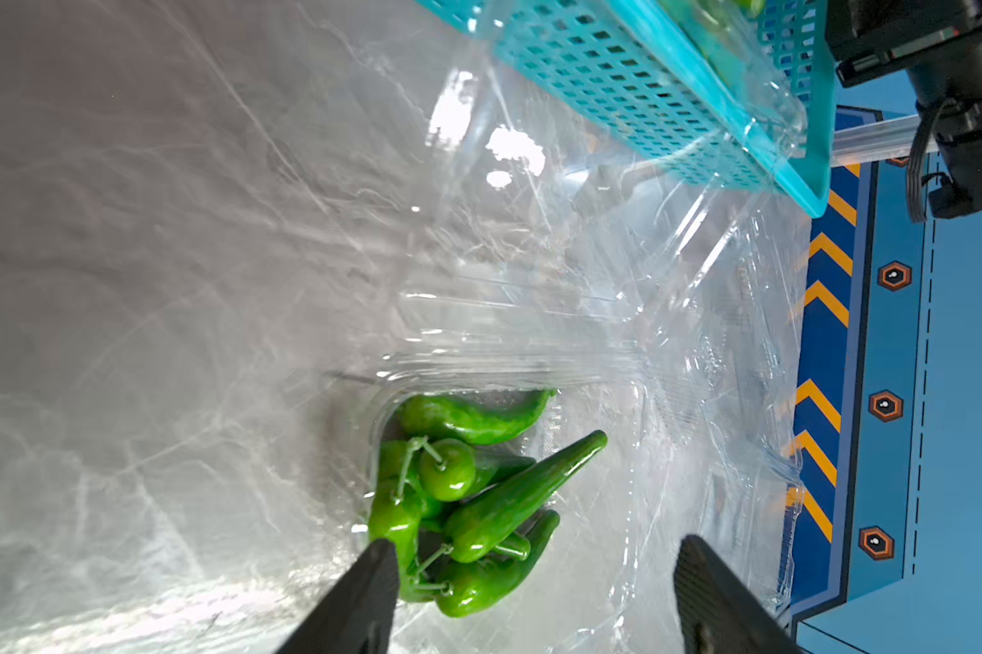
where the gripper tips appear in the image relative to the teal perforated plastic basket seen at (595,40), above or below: below
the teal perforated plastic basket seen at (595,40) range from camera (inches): 7
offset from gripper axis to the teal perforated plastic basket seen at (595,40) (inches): right by 1; up by 4
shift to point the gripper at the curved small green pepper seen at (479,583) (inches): left by 1; down by 4
